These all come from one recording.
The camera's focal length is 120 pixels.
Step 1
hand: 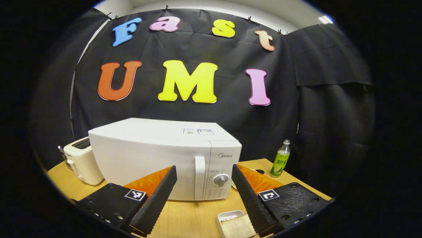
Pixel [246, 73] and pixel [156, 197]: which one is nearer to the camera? Pixel [156, 197].
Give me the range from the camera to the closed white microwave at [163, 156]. About 235mm.
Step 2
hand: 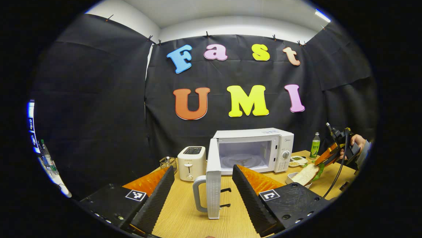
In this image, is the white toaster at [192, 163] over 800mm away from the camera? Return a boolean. False
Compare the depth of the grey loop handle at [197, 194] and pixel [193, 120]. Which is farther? Pixel [193, 120].
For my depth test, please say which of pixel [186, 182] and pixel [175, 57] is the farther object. Pixel [175, 57].
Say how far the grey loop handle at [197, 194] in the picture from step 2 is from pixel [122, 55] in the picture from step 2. About 1213mm.
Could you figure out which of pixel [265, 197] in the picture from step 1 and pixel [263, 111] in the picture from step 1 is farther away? Pixel [263, 111] in the picture from step 1.
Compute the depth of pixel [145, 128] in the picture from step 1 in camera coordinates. About 342mm.
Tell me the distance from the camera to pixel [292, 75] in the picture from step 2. About 894mm.
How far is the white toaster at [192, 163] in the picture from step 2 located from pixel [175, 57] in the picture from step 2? About 1106mm.
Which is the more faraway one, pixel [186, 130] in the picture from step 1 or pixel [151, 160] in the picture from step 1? Pixel [186, 130] in the picture from step 1.
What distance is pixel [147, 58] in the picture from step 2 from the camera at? About 967mm.
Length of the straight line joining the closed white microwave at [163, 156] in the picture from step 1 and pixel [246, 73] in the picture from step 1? About 750mm.
